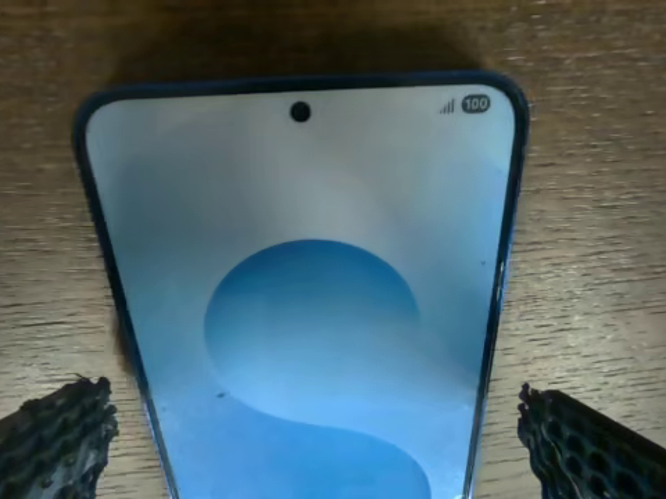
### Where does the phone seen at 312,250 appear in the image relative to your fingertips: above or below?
In the image, the phone seen at 312,250 is above the fingertips.

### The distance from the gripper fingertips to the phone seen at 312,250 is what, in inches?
From the end effector fingertips to the phone seen at 312,250 it is 1.4 inches.

